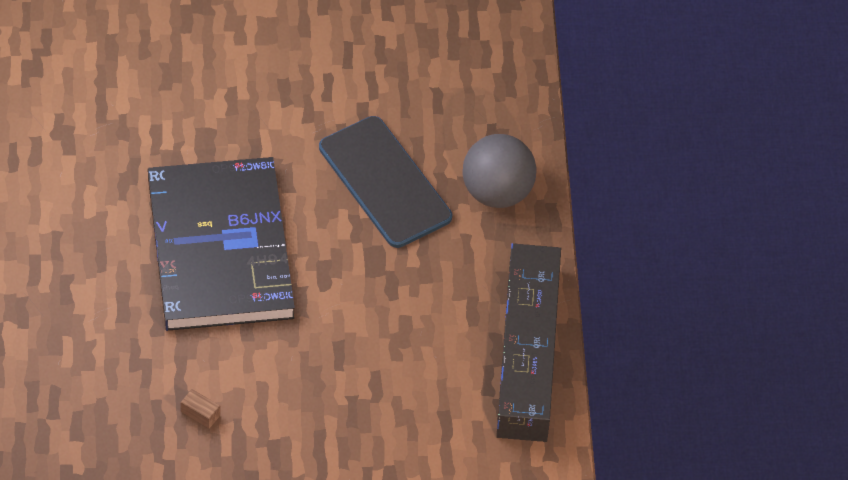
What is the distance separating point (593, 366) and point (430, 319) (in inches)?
34.20

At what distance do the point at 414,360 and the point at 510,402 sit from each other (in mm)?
116

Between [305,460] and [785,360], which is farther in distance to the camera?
[785,360]

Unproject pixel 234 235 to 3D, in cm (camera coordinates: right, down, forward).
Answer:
(-17.7, -0.4, 345.1)

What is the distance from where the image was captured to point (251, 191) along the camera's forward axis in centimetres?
348.1

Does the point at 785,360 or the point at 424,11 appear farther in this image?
the point at 785,360

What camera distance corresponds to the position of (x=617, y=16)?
4.572 meters

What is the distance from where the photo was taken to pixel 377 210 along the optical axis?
3487 mm

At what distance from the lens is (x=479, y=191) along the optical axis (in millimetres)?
3464

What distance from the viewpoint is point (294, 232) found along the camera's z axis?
347.8 cm

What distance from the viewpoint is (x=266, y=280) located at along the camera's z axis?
3.423m

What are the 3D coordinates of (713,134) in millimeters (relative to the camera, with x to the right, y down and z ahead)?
(351, -128, 4473)

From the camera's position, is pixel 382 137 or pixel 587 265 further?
pixel 587 265

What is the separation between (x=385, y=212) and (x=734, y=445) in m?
0.870

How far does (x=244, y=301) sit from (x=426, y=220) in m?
0.199

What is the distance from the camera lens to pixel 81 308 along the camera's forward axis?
3.419 meters

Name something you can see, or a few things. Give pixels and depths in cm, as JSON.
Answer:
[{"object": "phone", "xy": [385, 181], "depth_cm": 350.7}, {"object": "block", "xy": [200, 408], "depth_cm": 334.0}]

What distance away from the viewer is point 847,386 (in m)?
4.270
